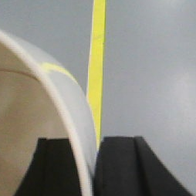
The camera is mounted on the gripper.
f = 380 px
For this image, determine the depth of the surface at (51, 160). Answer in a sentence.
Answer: From the viewpoint of this photo, the surface at (51, 160) is 0.108 m away.
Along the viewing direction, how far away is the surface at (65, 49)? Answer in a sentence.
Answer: The range from the camera to the surface at (65, 49) is 1.507 m.
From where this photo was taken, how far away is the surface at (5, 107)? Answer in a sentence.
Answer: From the viewpoint of this photo, the surface at (5, 107) is 0.204 m away.
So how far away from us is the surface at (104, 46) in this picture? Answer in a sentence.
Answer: The distance between the camera and the surface at (104, 46) comes out to 1.512 m.
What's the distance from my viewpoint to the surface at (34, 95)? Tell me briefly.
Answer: The depth of the surface at (34, 95) is 0.200 m.
